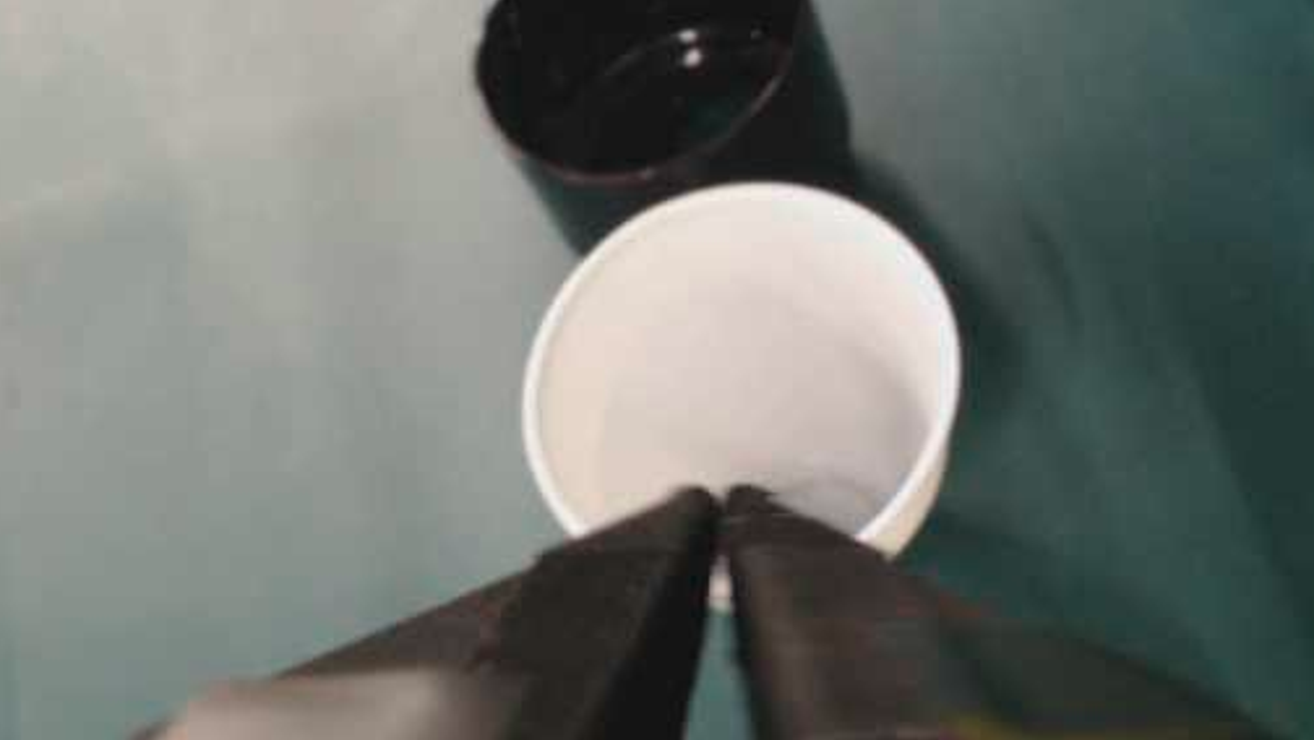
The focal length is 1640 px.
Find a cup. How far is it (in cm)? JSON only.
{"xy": [653, 61], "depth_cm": 38.0}
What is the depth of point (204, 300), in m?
0.414
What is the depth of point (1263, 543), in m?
0.319
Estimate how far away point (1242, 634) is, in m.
0.313
